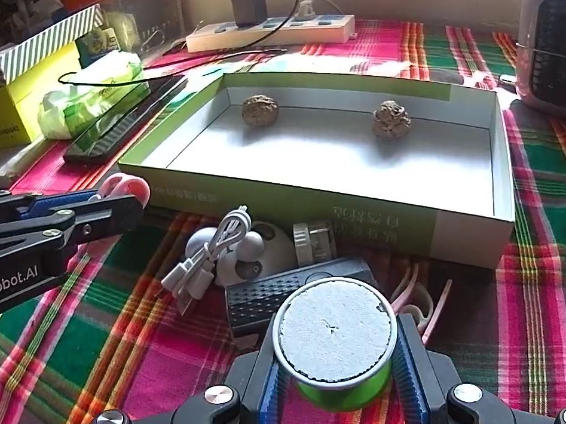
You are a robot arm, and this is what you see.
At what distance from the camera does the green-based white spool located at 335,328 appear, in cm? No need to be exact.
About 10 cm.
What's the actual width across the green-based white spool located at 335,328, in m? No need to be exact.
About 0.03 m.
